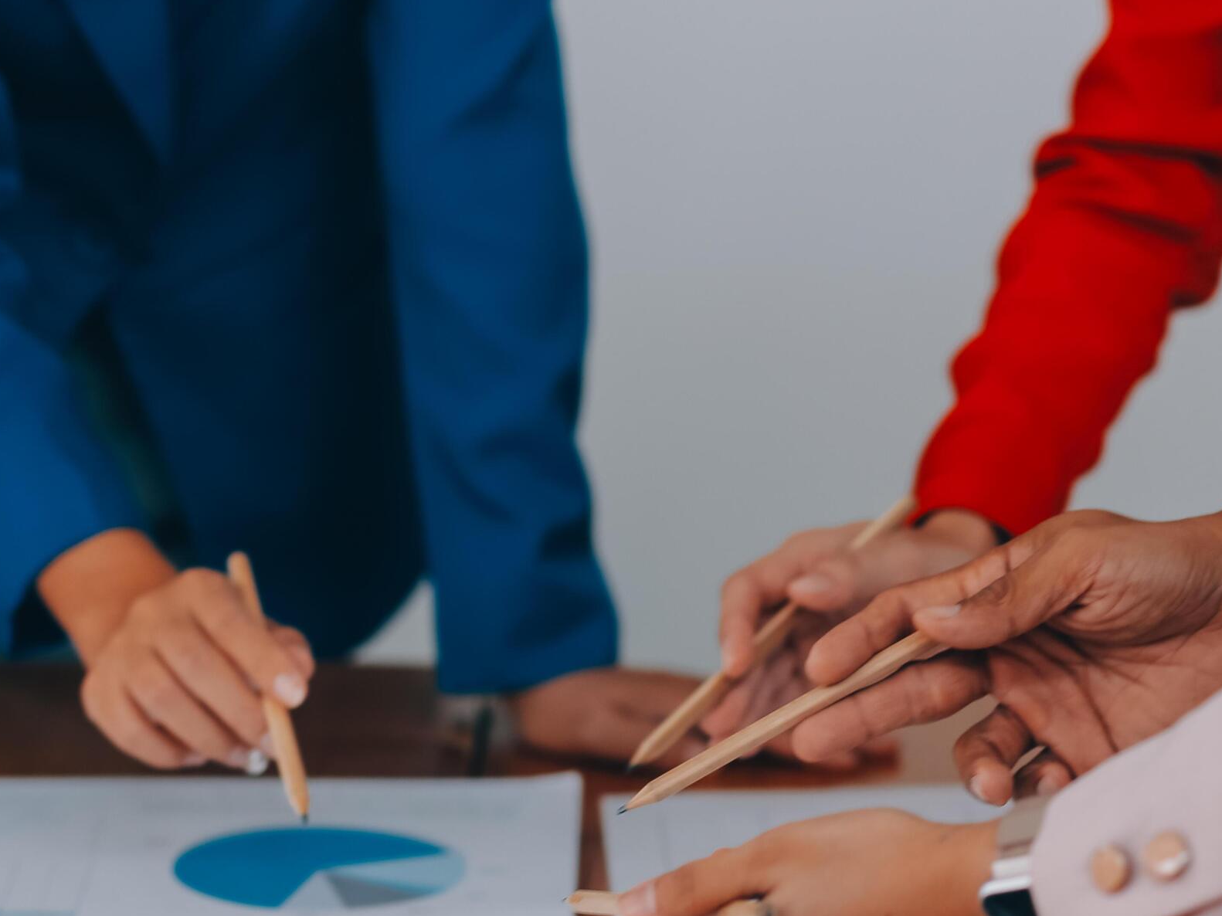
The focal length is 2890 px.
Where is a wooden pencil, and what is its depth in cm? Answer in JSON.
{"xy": [782, 720], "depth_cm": 98.5}
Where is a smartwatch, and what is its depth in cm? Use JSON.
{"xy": [1019, 893], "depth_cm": 81.6}
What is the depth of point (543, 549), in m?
1.257
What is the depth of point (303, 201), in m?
1.290
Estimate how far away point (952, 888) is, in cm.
83.9
